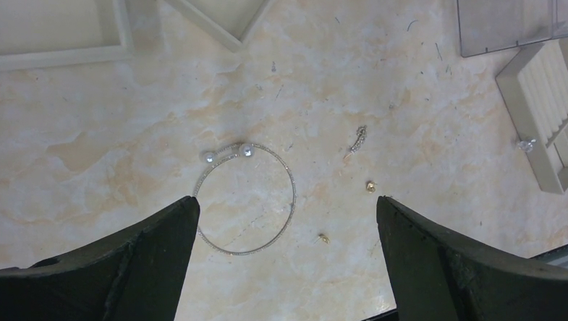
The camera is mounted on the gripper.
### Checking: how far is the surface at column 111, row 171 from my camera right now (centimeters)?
26.6 centimeters

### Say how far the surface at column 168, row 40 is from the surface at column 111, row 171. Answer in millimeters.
124 millimeters

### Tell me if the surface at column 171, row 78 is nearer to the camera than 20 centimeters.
no

